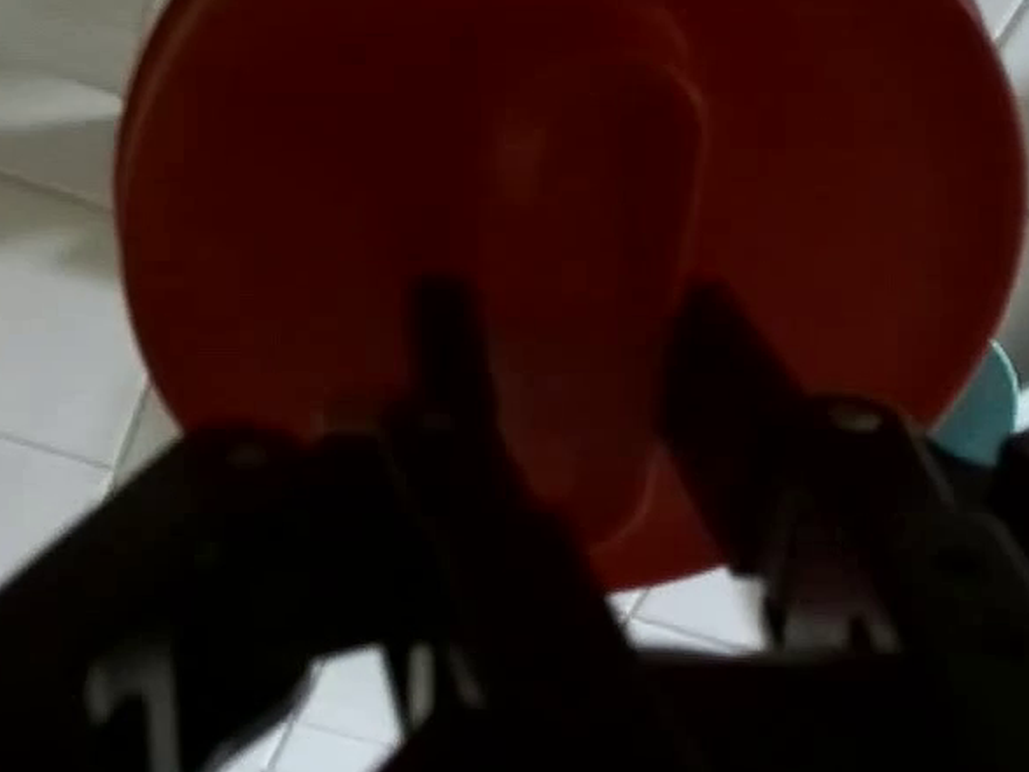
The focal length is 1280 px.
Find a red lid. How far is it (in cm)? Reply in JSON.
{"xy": [574, 63], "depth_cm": 14.6}
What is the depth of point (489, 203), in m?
0.154
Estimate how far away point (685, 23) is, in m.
0.149
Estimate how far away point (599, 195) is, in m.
0.152
